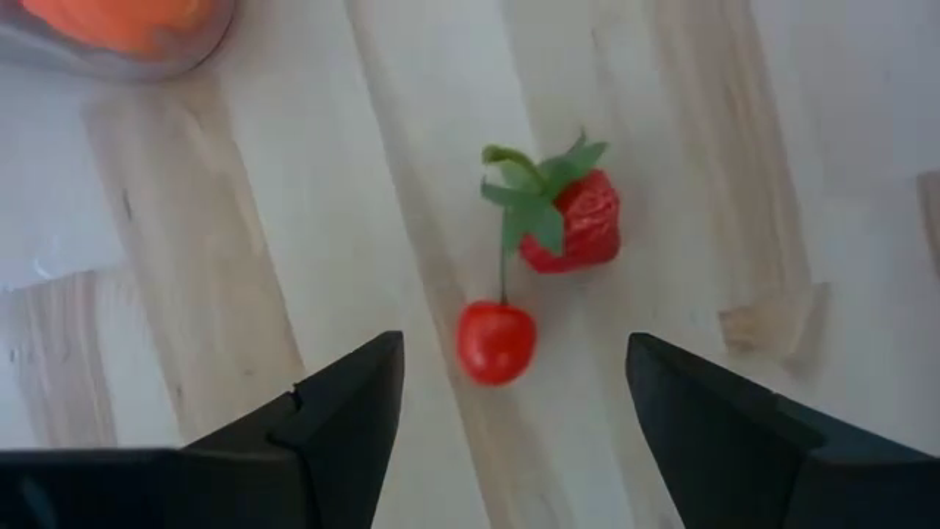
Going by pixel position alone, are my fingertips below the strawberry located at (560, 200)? Yes.
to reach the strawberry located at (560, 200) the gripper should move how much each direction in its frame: Right by 1.2 cm, up by 3.0 cm and forward by 2.5 cm.
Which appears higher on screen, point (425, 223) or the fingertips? Point (425, 223).
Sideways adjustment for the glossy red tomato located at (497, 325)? Left by 0.4 cm.
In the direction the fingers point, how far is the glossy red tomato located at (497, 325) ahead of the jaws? Approximately 2.5 cm.
